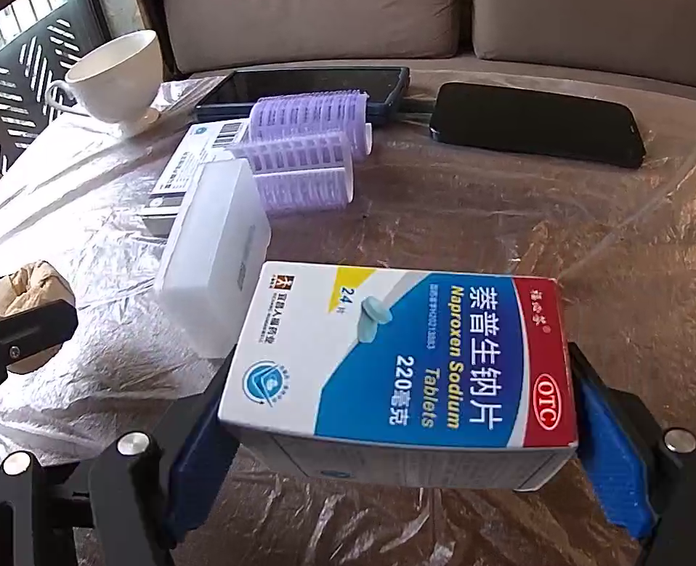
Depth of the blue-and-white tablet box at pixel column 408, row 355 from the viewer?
3.6 in
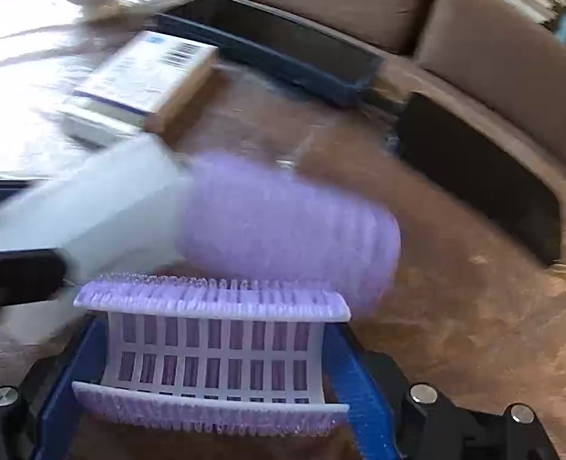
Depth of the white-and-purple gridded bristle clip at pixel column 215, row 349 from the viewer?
4.1 in
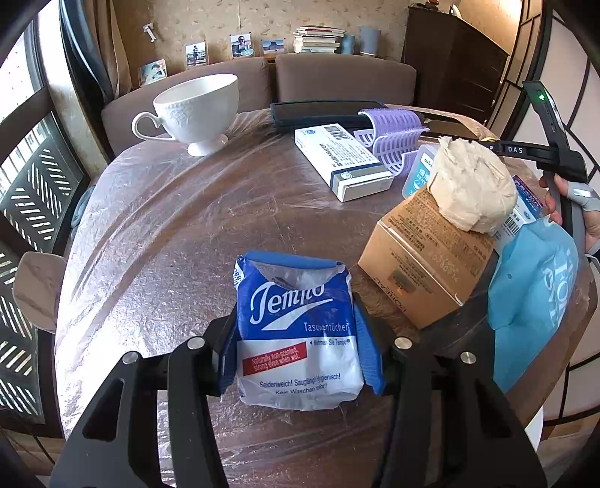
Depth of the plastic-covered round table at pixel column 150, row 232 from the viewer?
6.3 in
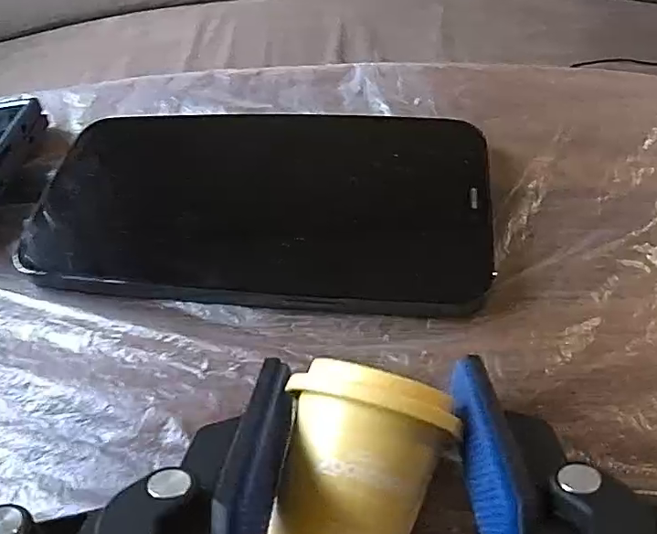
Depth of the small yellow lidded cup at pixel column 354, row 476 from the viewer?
3.9 in
